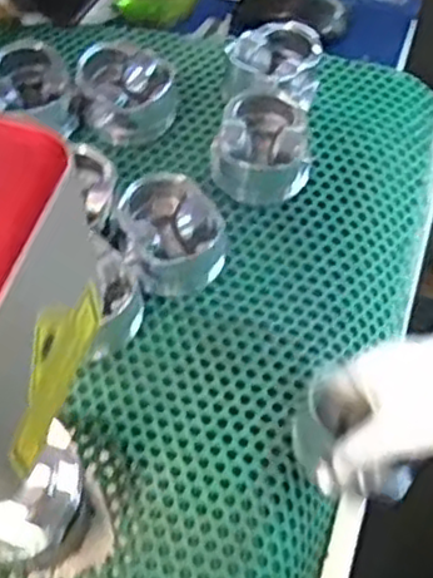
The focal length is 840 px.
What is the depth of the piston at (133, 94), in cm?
74.7
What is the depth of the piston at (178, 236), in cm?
67.0
